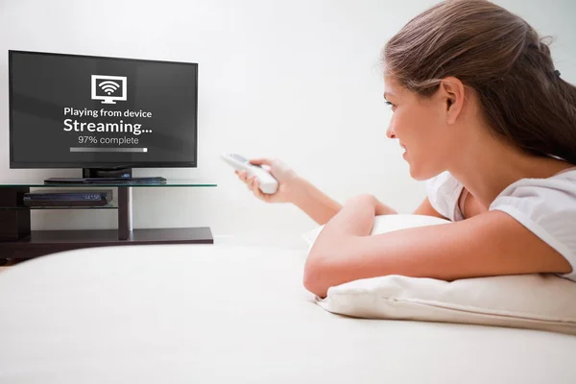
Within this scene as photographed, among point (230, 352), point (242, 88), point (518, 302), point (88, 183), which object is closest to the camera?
point (230, 352)

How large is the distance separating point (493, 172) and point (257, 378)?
0.60 m

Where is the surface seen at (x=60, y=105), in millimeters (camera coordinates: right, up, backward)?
(-1360, 518, -2783)

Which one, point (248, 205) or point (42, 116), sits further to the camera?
point (248, 205)

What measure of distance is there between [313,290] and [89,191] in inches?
93.5

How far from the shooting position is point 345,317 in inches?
26.6

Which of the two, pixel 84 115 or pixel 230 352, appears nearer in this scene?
pixel 230 352

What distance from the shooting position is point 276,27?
10.7ft

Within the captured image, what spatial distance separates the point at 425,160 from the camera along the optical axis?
896mm

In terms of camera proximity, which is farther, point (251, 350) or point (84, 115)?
point (84, 115)

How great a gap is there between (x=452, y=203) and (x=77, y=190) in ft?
7.60

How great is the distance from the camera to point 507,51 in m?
0.79

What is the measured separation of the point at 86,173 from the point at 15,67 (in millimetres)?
713

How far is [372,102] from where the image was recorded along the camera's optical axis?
3449mm

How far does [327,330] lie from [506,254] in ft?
0.91

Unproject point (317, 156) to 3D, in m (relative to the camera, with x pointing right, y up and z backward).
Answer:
(0.21, 0.26, -3.38)

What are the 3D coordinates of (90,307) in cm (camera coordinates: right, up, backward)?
(-28, -17, -67)

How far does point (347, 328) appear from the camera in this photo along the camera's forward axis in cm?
62

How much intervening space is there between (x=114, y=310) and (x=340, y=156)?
2859mm

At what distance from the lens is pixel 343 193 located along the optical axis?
3.42 meters

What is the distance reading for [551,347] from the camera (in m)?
0.58

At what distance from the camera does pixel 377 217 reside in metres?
1.12

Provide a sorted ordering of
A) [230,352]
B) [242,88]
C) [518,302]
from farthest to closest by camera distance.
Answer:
[242,88]
[518,302]
[230,352]
